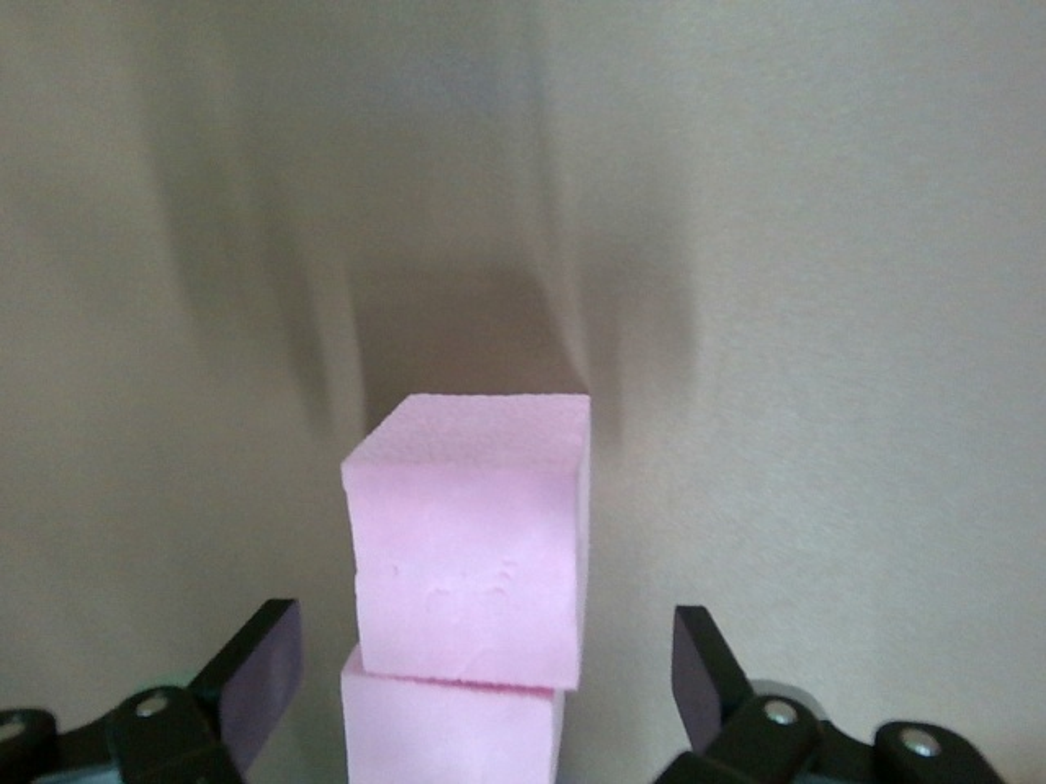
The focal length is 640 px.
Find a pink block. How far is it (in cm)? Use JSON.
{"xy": [466, 489], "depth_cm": 15.0}
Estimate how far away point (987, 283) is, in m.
0.175
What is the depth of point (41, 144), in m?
0.201
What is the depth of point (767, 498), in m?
0.201
